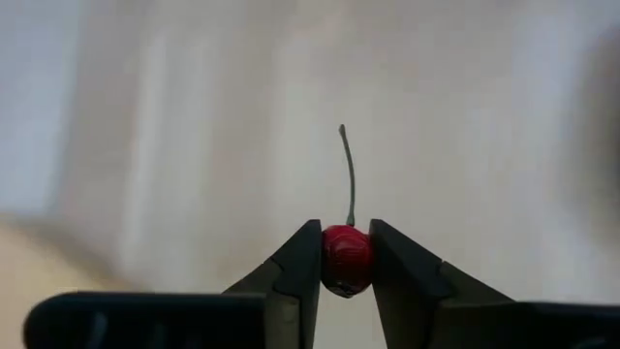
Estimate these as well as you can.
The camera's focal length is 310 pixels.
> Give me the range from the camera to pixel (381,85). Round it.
22cm
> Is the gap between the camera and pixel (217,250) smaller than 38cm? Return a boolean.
true
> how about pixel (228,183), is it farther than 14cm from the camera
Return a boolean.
true
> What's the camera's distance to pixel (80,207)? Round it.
20cm
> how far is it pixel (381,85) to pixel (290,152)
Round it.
8cm
